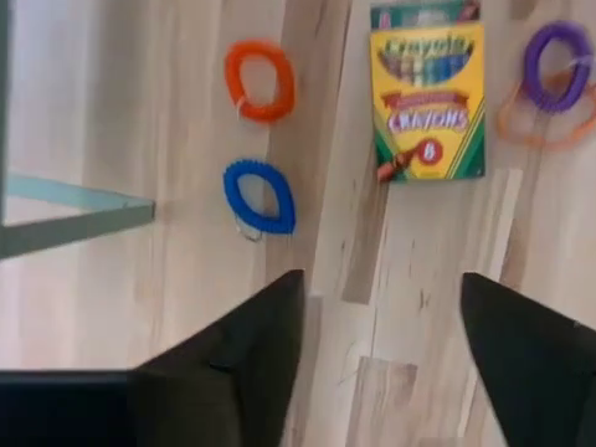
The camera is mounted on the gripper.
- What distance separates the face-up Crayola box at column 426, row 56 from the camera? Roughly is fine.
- Close to 0.25m.
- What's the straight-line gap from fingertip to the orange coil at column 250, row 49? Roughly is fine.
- Looks like 0.22m.
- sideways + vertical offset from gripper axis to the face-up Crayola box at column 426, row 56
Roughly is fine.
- Roughly 0.04m to the right and 0.07m up.
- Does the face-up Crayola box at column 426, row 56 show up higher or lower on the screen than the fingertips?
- The face-up Crayola box at column 426, row 56 is higher in the 2D image.
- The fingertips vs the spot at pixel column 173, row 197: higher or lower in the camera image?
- In the camera image, the fingertips appear lower than the spot at pixel column 173, row 197.
